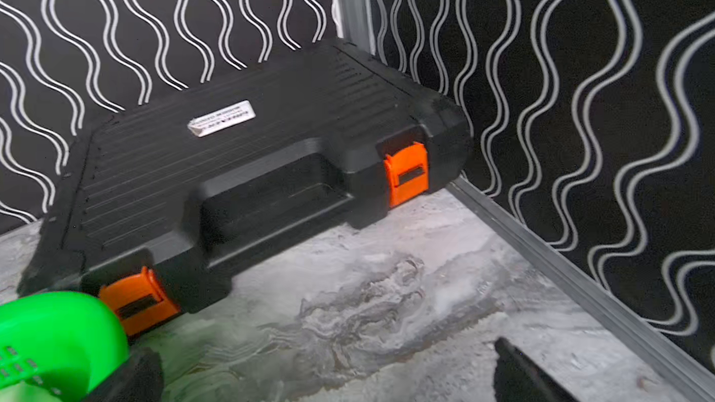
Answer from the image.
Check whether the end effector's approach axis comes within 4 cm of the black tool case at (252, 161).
No.
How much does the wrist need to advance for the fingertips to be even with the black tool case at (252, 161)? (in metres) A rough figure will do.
About 0.21 m.
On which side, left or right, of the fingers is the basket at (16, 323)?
Left, no doubt.
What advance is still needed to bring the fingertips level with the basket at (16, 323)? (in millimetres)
Roughly 69 mm.
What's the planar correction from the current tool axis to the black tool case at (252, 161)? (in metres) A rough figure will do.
Move 0.07 m left and 0.04 m down.
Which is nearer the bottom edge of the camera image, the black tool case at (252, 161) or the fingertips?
The fingertips are closer to the bottom edge than the black tool case at (252, 161).
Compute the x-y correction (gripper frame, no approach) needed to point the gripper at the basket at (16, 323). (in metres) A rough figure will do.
Move the gripper 0.17 m left and 0.06 m down.
